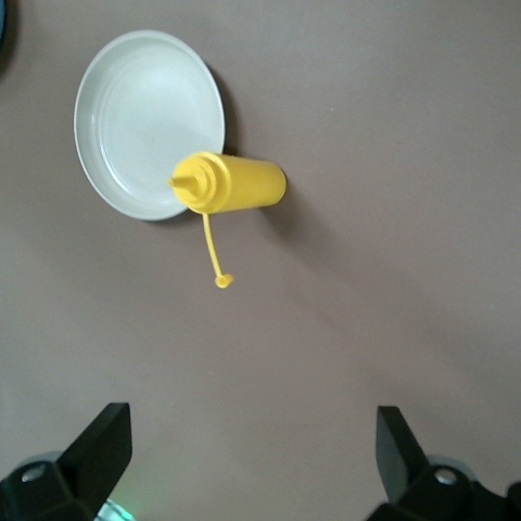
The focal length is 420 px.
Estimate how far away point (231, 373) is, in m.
0.509
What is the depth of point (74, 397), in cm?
60.8
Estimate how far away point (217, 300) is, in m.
0.496
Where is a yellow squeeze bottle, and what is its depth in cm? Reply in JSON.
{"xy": [213, 183], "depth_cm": 30.7}
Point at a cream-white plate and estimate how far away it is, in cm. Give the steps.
Location: (148, 105)
Edge pixels: (101, 194), (191, 50)
Span in the image = sqrt((191 - 101)^2 + (194 - 50)^2) = 170 px
Real span ≈ 19.5 cm
Depth = focal length * real span / span in the image = 420 * 19.5 / 170 = 48.2 cm
